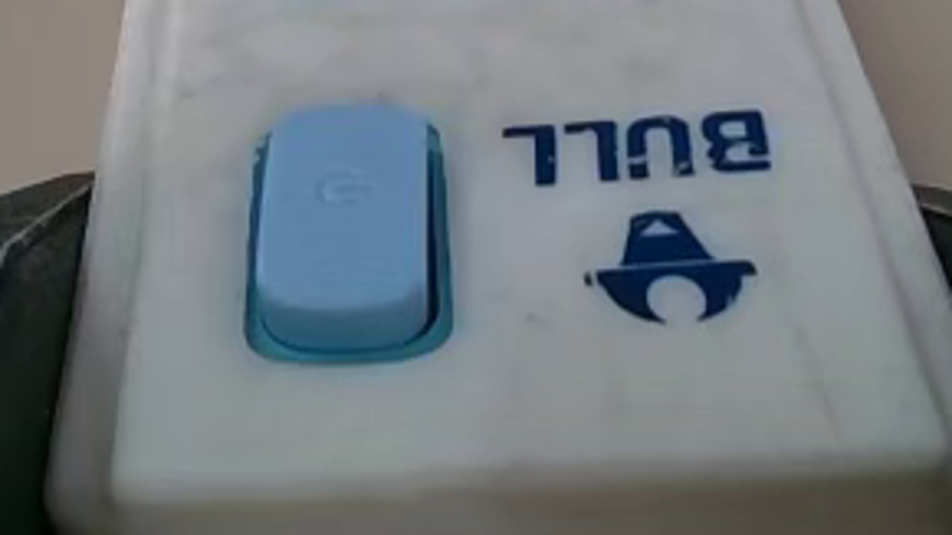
Identify which is larger in the physical world, the power strip at (517, 352) or the light-blue switch at (343, 244). Answer in JSON.
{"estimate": "power strip"}

To get to the power strip at (517, 352) in this view, which way must the light-blue switch at (343, 244) slide, left or right? Answer in JSON.
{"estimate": "right"}

